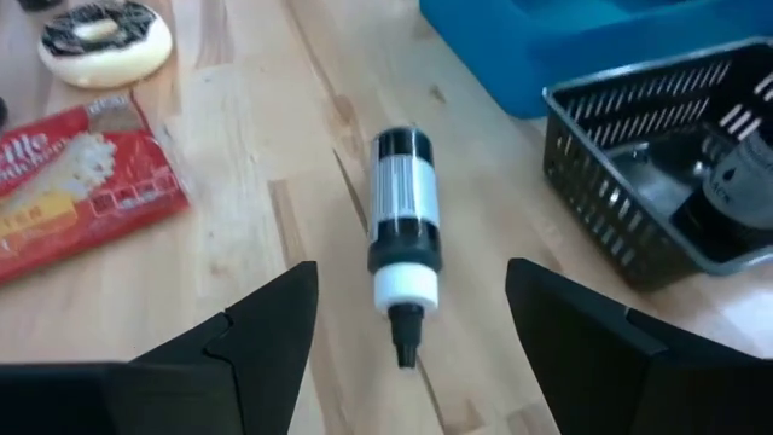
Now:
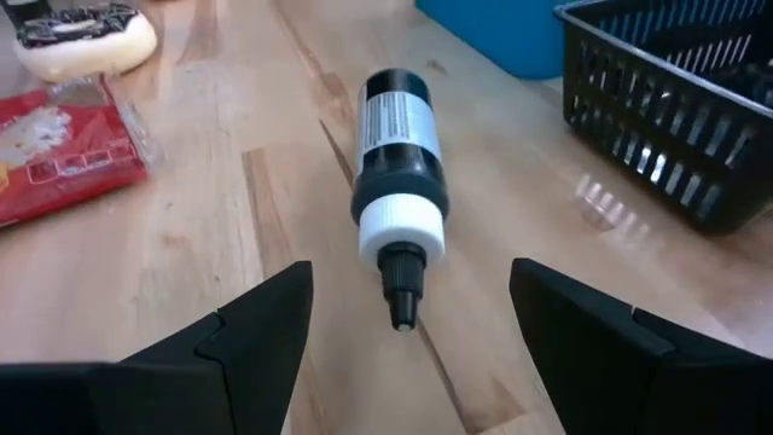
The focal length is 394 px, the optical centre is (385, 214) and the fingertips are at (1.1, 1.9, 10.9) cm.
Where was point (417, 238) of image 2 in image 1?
[419, 301]
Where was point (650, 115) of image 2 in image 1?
[605, 200]
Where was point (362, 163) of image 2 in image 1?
[377, 228]
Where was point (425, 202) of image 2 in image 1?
[426, 270]
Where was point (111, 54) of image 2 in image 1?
[135, 64]
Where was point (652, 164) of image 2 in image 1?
[604, 229]
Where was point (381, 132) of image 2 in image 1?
[392, 202]
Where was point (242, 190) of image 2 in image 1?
[271, 223]
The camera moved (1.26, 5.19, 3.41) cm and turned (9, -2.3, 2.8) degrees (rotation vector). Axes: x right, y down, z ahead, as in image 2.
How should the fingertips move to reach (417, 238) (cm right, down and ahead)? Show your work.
In image 1: (419, 301)
Lens distortion: small
With the camera's turn undone = (419, 301) rotated by (-9, 2.3, -2.8) degrees = (443, 367)
Shift in y = 367 − 238 = 129 px
Pixels from centre = 367 − 214 = 153 px
Depth = (focal length × move down − pixels from centre × move ahead) / shift = (394 × 5.19 − 153 × 3.41) / 129 = (2044.86 − 521.73) / 129 = 1523.13 / 129 = 11.8 cm
Right of the camera = (x − centre x) × depth / focal length = (417 − 385) × 11.8 / 394 = 1.0 cm
Down from the camera = (y − centre y) × depth / focal length = (238 − 214) × 11.8 / 394 = 0.7 cm
From the fingertips = (right, down, depth) − fingertips = (1.0, 0.7, 11.8) − (1.1, 1.9, 10.9) = (-0.1, -1.2, 0.9) cm
Would the fingertips close on that exact spot? maybe
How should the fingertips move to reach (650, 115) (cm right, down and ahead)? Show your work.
In image 1: (605, 200)
Lens distortion: small
With the camera's turn undone = (605, 200) rotated by (-9, 2.3, -2.8) degrees = (628, 251)
Shift in y = 251 − 115 = 136 px
Pixels from centre = 251 − 214 = 37 px
Depth = (focal length × move down − pixels from centre × move ahead) / shift = (394 × 5.19 − 37 × 3.41) / 136 = (2044.86 − 126.17) / 136 = 1918.69 / 136 = 14.1 cm
Right of the camera ≈ 9.7 cm
Down from the camera ≈ -3.6 cm
From the fingertips = (right, down, depth) − fingertips = (9.7, -3.6, 14.1) − (1.1, 1.9, 10.9) = (8.6, -5.5, 3.2) cm
Would the fingertips close on that exact spot? no
